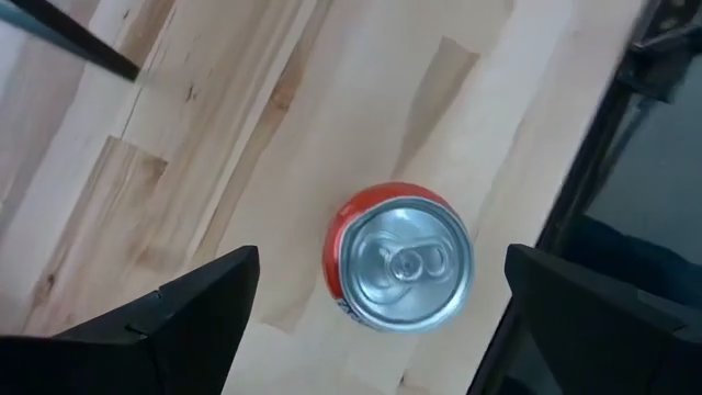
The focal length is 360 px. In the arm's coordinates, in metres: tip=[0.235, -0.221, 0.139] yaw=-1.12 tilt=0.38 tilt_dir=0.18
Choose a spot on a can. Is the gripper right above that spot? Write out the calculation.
Can: at (398, 251)
Where the gripper would land: (372, 251)
Gap right in the picture ≈ 0.011 m
Gap up in the picture ≈ 0.000 m
Picture right, in the arm's axes = (cos(yaw), sin(yaw)) = (cos(-1.12), sin(-1.12)) = (0.436, -0.900)
Picture up, in the arm's axes = (-sin(yaw), cos(yaw)) = (0.900, 0.436)
Move = gap right × picture right + gap up × picture up = 0.011 × (0.436, -0.900) + 0.000 × (0.900, 0.436) = (0.005, -0.010) m
Goal = tip + move = (0.235, -0.221) + (0.005, -0.010) = (0.240, -0.231) m
Length of the move = √(0.005² + (-0.010)²) = 0.011 m
Lined up (within 0.02 m)? 0.011 < 0.02, so yes
